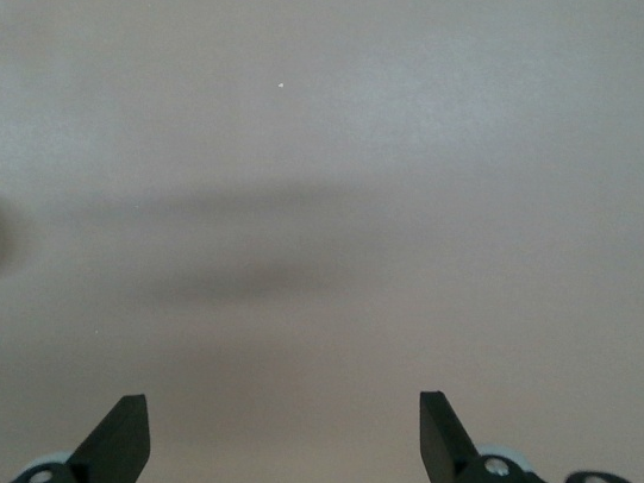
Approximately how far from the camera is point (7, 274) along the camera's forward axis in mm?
596

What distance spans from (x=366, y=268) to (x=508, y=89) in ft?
0.85

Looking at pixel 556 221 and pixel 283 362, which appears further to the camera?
pixel 283 362

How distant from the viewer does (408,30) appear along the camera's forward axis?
1.644ft

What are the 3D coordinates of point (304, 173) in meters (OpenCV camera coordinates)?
(-0.021, -0.081, 0.542)

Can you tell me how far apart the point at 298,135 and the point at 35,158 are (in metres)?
0.33

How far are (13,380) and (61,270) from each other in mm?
182

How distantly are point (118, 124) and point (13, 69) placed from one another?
0.470ft

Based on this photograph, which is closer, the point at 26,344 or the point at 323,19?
the point at 323,19

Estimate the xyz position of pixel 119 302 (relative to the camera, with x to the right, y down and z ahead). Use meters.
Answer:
(-0.262, 0.079, 0.593)

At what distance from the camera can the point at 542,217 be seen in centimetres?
53.2

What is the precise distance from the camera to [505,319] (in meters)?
0.56

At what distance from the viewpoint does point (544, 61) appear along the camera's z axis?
0.50 metres

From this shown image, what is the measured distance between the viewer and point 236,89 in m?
0.53

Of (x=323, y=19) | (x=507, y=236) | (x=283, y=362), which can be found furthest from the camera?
(x=283, y=362)

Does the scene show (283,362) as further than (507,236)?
Yes

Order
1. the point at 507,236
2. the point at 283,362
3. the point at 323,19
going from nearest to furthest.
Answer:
the point at 323,19 < the point at 507,236 < the point at 283,362

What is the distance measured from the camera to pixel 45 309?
602 millimetres

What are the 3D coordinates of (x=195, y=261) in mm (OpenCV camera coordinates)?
(-158, 24, 574)

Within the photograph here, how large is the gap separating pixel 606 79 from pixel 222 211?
457mm

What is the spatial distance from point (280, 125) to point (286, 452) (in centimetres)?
42.8

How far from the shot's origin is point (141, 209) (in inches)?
22.28

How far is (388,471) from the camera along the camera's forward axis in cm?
61.5
